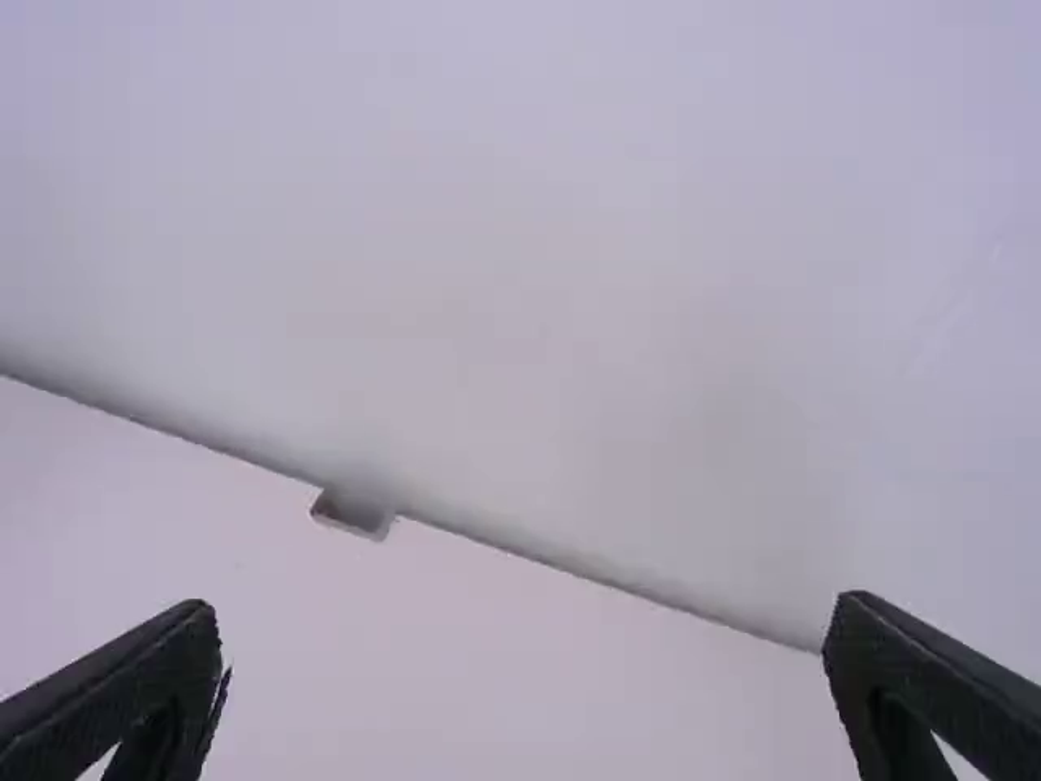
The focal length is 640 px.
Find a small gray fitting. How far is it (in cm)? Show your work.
Location: (352, 518)
Edges: (314, 501), (389, 528)
Size in the image = √((389 − 314)² + (528 − 501)²) = 80 px
Actual size ≈ 6.8 cm
Distance from the camera = focal length × actual size / size in the image = 640 × 6.8 / 80 = 54.4 cm
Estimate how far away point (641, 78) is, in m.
0.32
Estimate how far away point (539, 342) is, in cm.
42.1
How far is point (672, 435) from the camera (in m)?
0.44
